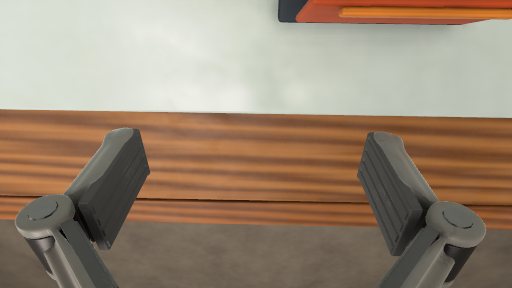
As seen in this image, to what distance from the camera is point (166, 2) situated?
26.7 centimetres

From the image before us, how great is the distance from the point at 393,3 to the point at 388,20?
6.4cm

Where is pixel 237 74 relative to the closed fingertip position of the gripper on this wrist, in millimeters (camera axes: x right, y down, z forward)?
(-17, -73, 169)

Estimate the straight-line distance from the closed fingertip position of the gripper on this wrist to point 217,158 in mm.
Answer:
272

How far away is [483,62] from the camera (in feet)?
0.963

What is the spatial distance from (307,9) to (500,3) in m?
0.103

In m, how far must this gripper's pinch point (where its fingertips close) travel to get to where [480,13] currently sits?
0.149

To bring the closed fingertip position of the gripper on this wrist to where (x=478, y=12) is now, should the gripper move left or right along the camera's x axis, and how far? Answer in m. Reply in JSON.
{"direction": "right", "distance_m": 0.124}

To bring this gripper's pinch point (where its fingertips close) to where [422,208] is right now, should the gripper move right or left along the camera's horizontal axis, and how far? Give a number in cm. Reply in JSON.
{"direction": "right", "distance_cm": 5.5}

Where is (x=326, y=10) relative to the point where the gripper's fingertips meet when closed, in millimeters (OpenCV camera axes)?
(44, -85, 48)

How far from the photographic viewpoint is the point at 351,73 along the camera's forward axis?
0.302 metres

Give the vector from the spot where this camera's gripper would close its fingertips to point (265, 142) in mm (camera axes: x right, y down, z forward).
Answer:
(13, -5, 251)

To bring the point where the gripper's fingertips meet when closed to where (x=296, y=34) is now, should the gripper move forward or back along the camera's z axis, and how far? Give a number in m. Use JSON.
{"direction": "forward", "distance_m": 0.145}

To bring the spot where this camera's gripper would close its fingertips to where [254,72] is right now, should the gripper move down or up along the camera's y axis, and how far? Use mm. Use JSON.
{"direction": "up", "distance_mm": 75}

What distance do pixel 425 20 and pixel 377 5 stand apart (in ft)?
0.259

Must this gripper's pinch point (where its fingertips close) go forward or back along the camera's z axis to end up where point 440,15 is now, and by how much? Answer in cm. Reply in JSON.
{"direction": "forward", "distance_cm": 3.2}

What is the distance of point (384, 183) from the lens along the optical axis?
0.112 metres

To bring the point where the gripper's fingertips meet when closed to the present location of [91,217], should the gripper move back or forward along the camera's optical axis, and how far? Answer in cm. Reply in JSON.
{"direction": "back", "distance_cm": 3.9}

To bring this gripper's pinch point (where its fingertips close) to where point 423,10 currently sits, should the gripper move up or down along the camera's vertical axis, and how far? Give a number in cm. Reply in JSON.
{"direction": "up", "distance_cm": 7.7}

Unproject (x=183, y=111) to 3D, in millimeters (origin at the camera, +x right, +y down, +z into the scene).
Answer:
(-79, -35, 331)
